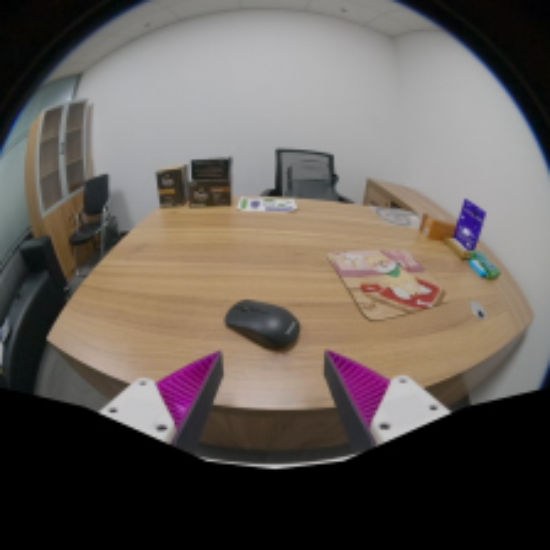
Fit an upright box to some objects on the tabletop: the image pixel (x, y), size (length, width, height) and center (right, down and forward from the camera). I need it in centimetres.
- black computer mouse: [266, 325], [10.2, 5.2, 3.0], [-1.8, 7.0, 29.4] cm

